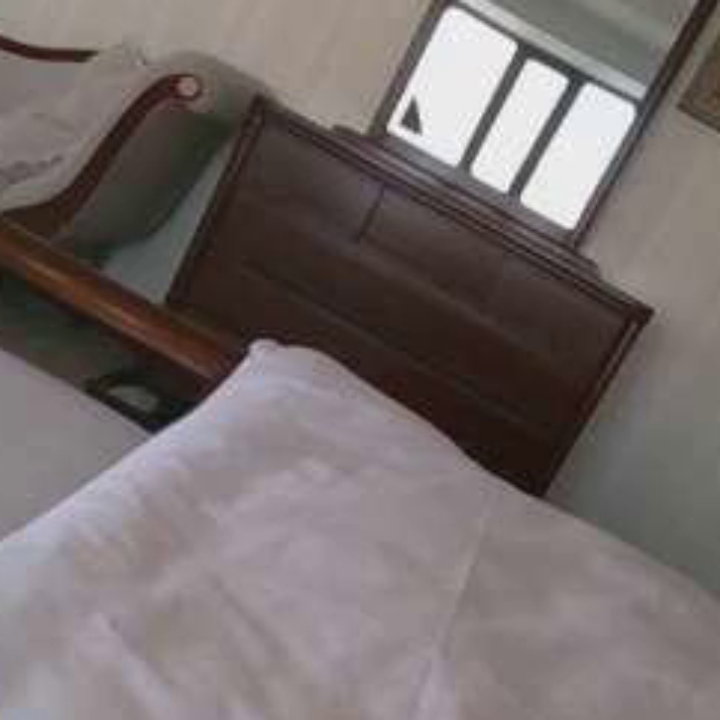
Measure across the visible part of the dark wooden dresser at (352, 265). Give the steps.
Actual size ≈ 109.3 cm
Edge pixels: (216, 195), (600, 392)
Size in the image = √((600 − 216)² + (392 − 195)²) = 432 px
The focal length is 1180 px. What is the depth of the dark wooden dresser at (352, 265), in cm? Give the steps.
Depth = focal length × actual size ÷ size in the image = 1180 × 109.3 ÷ 432 = 298.6 cm
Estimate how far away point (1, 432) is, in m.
1.317
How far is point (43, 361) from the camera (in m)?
3.085
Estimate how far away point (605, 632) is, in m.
1.151
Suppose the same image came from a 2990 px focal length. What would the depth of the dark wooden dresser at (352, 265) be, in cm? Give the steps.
Depth = focal length × actual size ÷ size in the image = 2990 × 109.3 ÷ 432 = 756.5 cm
